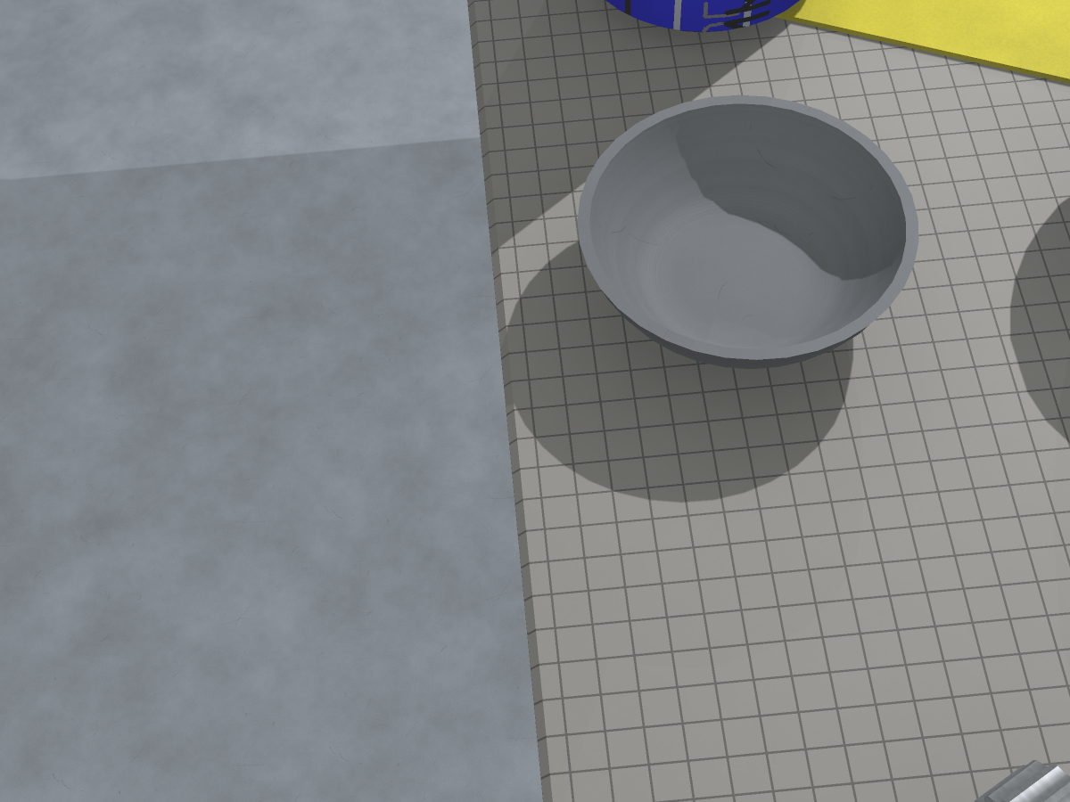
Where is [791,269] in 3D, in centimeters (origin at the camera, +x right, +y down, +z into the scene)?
(6.6, -3.4, 40.7)

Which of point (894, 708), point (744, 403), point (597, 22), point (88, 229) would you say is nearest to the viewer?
point (894, 708)

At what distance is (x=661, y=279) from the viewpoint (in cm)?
40.7

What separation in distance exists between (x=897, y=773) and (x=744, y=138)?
0.167 metres

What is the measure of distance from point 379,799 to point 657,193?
2.805 ft

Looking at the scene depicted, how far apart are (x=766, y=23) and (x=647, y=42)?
35mm

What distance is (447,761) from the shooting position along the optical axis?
1.193 meters

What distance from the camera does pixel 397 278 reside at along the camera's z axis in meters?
1.442

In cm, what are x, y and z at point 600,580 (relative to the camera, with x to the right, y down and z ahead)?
(1.5, 4.1, 36.5)

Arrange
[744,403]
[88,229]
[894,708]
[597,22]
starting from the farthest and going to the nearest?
1. [88,229]
2. [597,22]
3. [744,403]
4. [894,708]

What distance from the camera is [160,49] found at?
161.1 cm

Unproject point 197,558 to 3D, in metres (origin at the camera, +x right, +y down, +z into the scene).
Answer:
(-0.275, 0.128, 1.293)

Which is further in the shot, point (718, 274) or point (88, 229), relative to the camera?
point (88, 229)

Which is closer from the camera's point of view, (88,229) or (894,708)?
(894,708)

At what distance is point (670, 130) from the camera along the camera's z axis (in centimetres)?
40.8

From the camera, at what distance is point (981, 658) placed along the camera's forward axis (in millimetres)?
352

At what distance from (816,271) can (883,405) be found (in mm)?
41

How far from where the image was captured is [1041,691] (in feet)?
1.140

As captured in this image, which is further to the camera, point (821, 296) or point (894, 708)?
point (821, 296)

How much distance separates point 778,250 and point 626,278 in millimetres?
43

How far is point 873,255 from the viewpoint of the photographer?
1.298 feet

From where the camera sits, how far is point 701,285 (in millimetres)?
405

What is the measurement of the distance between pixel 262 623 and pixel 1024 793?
3.320 ft
